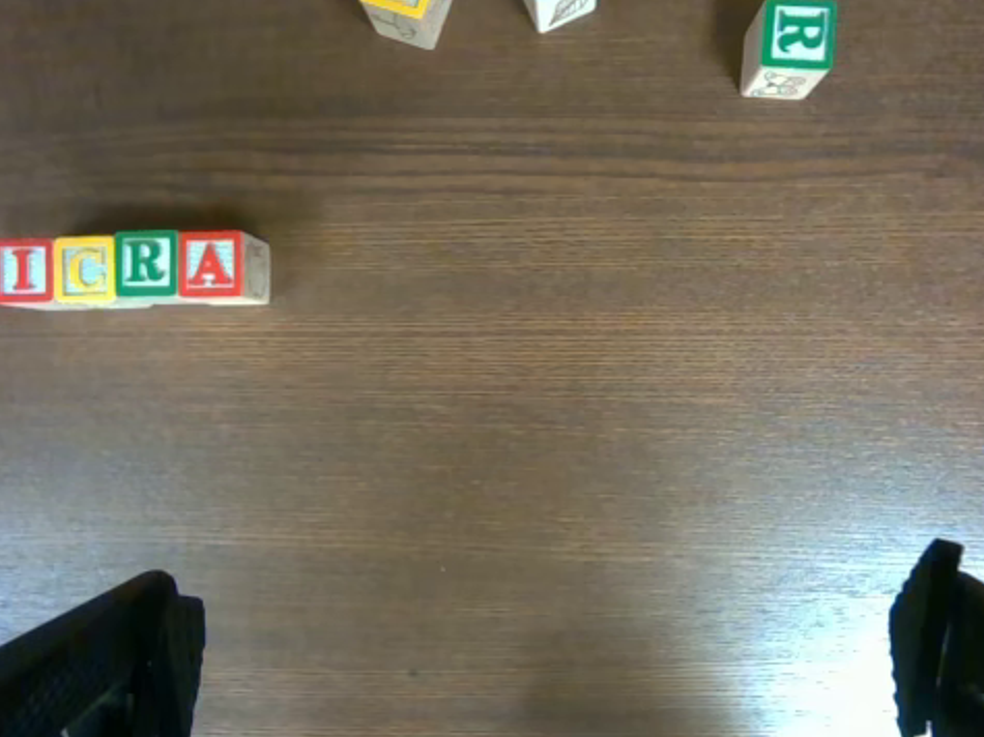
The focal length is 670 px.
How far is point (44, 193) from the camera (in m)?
0.341
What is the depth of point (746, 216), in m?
0.316
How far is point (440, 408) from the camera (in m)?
0.325
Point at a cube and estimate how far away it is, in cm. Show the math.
Position in the image: (792, 32)
Opposite edges: (745, 44), (834, 51)
Span in pixels = √((834 - 745)² + (51 - 44)²) = 89 px
Real span ≈ 3.7 cm
Depth = focal length · real span / span in pixels = 670 · 3.7 / 89 = 27.9 cm
